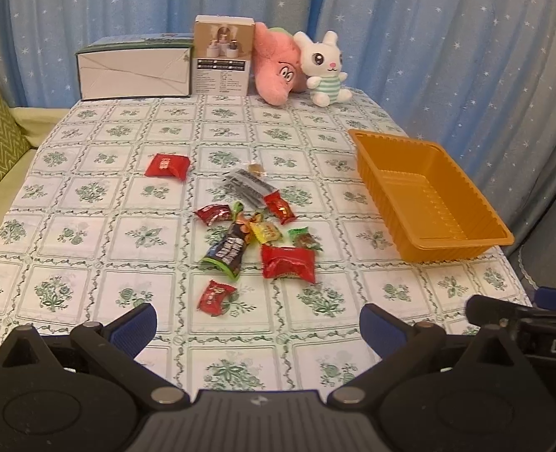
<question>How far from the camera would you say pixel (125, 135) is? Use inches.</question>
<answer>Roughly 19.6 inches.</answer>
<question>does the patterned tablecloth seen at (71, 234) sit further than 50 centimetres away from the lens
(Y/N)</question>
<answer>N.</answer>
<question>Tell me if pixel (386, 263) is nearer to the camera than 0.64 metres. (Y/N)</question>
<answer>Y.</answer>
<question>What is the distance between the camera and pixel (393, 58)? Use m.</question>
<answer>That's 0.859 metres.</answer>
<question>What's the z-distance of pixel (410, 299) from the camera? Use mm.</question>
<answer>354 millimetres, roughly.</answer>
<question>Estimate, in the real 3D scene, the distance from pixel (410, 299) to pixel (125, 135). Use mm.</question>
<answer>I'd say 529 millimetres.</answer>
